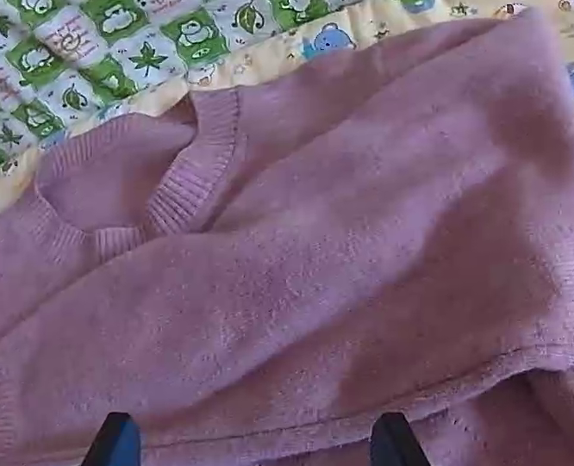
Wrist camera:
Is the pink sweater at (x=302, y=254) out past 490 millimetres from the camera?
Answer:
no
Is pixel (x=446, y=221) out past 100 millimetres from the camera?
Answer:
yes
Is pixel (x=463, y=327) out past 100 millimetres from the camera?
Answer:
yes
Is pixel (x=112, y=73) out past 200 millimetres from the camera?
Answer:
yes
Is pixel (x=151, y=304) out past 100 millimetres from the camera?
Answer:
yes
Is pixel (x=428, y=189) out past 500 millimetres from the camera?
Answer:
no
